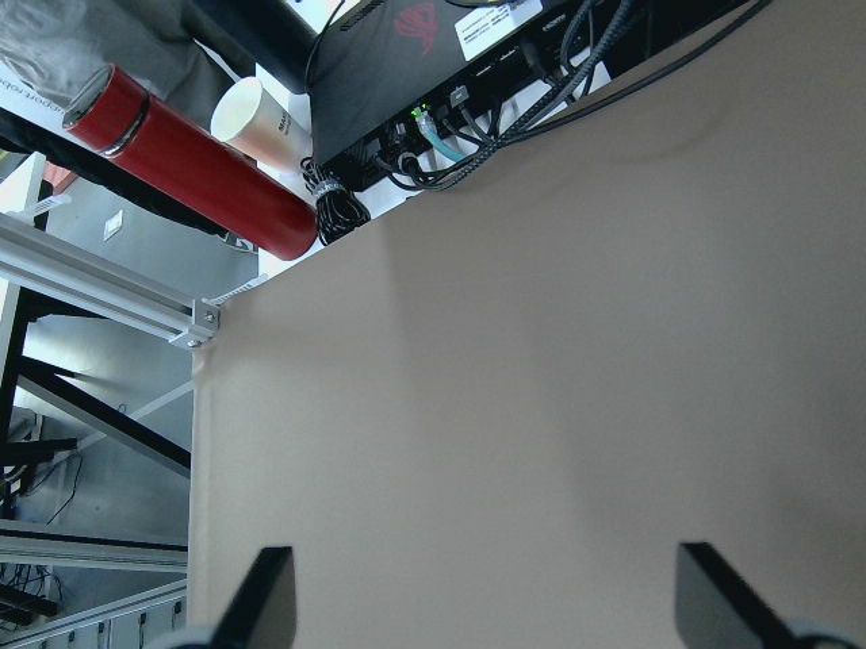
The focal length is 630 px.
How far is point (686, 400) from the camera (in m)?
0.304
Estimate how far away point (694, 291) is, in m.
0.319
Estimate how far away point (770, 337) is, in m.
0.291
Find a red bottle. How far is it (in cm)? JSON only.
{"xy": [112, 115], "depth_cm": 45.3}
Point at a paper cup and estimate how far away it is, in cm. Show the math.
Pixel: (251, 121)
Edges: (223, 95), (298, 170)
Span in pixels = sqrt((298 - 223)**2 + (170 - 95)**2) = 106 px
Actual span ~ 10.2 cm
Depth = focal length * actual span / span in pixels = 630 * 10.2 / 106 = 60.6 cm
